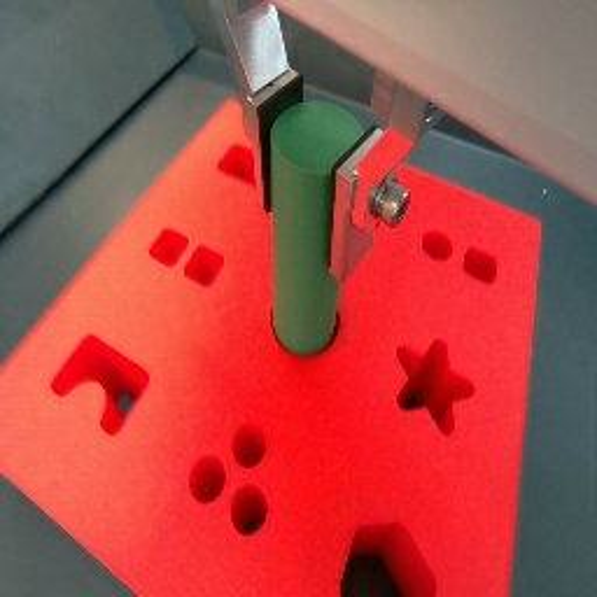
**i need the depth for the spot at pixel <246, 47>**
Its depth is about 0.116 m.

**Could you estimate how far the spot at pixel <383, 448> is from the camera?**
Maybe 0.156 m.

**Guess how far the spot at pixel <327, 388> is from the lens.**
Roughly 0.169 m from the viewpoint.

